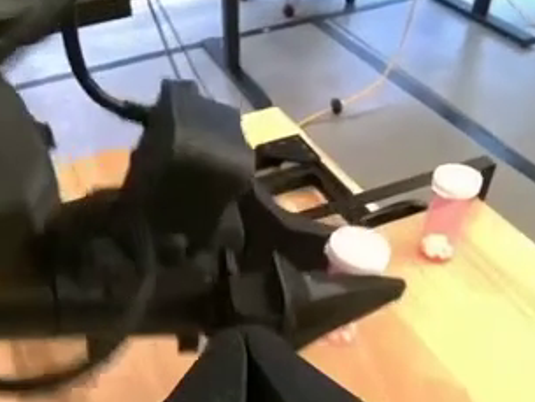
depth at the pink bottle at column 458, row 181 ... 33.1 cm
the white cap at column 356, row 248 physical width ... 2.8 cm
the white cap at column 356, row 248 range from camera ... 24.8 cm
